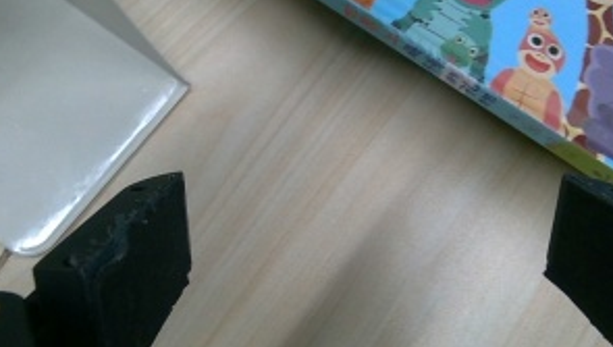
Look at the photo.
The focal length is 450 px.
distance camera to the surface at (x=225, y=192) (meters):
0.169
camera range to the surface at (x=370, y=57) (meters):
0.184
the surface at (x=591, y=127) depth (meters):
0.139
the surface at (x=289, y=30) depth estimate (meters):
0.187
real distance the surface at (x=512, y=208) to the surface at (x=370, y=57) (meters):
0.082
